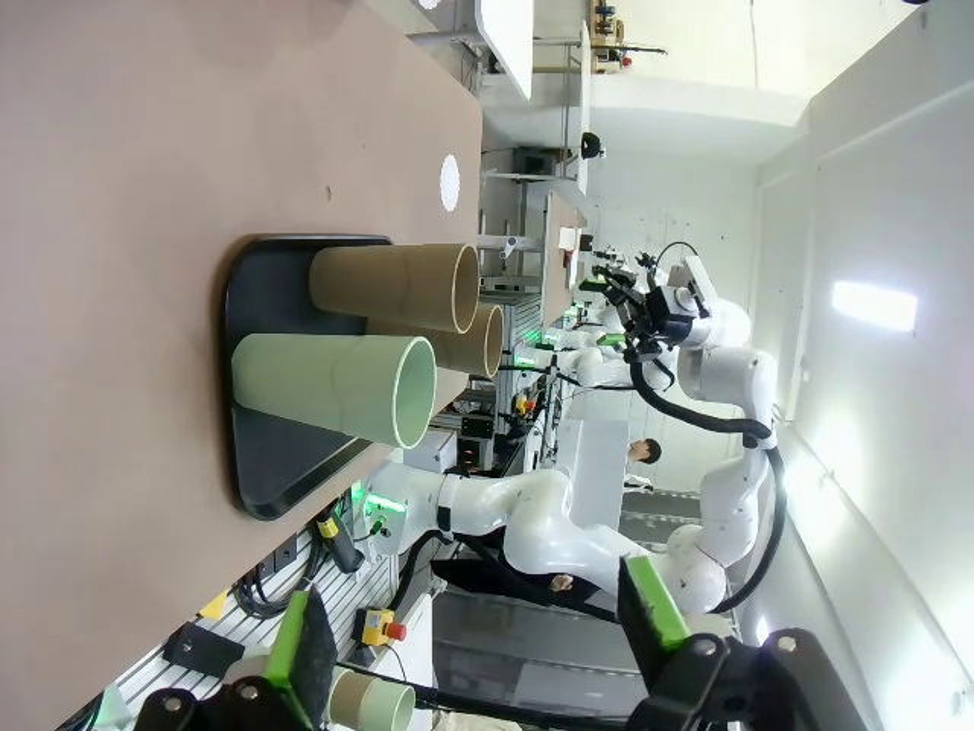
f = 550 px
### What would you say the width of the brown cup at (407, 285) is? Round it.
3 inches.

### Compute the real length of the brown cup at (407, 285). Round it.
7 inches.

### The pale mint-green matte tapered tumbler width? Round it.
3 inches.

